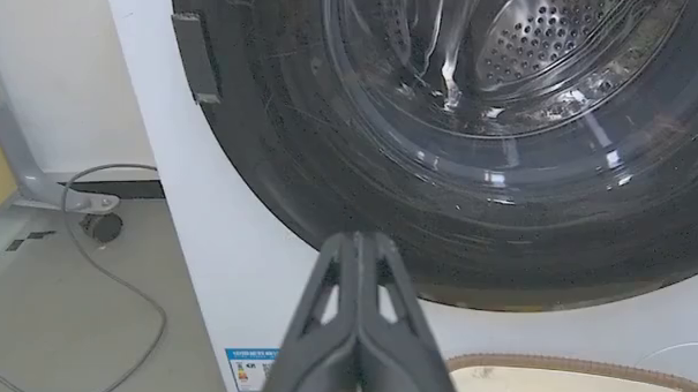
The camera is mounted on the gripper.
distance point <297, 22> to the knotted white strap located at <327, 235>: knotted white strap not visible
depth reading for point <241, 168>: 445 mm
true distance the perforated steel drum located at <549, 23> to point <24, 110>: 1011 mm
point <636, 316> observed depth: 533 mm
